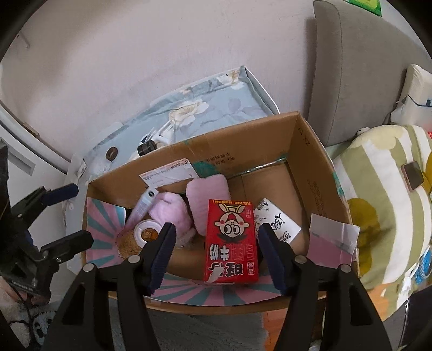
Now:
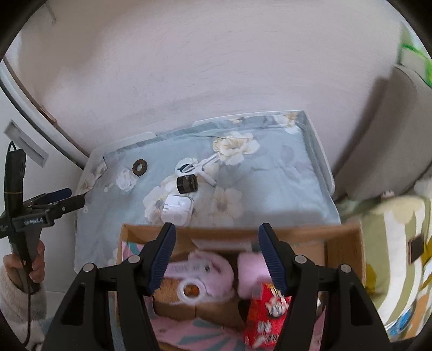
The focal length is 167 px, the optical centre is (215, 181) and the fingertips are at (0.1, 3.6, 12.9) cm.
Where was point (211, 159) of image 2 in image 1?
[167, 126]
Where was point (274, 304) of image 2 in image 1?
[228, 223]
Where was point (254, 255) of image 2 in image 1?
[201, 179]
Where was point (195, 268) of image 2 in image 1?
[150, 210]
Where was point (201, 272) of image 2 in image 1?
[155, 212]
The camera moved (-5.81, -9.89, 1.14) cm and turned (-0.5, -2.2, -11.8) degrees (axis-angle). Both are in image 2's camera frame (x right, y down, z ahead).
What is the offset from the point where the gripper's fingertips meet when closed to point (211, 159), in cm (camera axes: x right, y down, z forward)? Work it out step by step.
Match in image 1: (167, 126)
Lens distortion: too large to triangulate
Estimated depth ≈ 33.6 cm
Right of the camera = (x - centre x) · depth / focal length = (211 - 215) · 33.6 / 167 = -0.8 cm
Down from the camera = (y - centre y) · depth / focal length = (159 - 181) · 33.6 / 167 = -4.4 cm
From the fingertips = (right, down, depth) - fingertips = (-0.8, -4.4, 33.6) - (0.1, 3.6, 12.9) = (-0.9, -8.0, 20.7) cm
Between the fingers? no
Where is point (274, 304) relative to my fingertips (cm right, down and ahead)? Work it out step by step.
Match in image 1: (228, 223)
Lens distortion: too large to triangulate
Estimated depth ≈ 14.1 cm
Right of the camera ≈ 6.6 cm
Down from the camera ≈ 13.8 cm
From the fingertips = (right, down, depth) - fingertips = (6.6, 13.8, 14.1) - (0.1, 3.6, 12.9) = (6.5, 10.2, 1.2) cm
Between the fingers? no
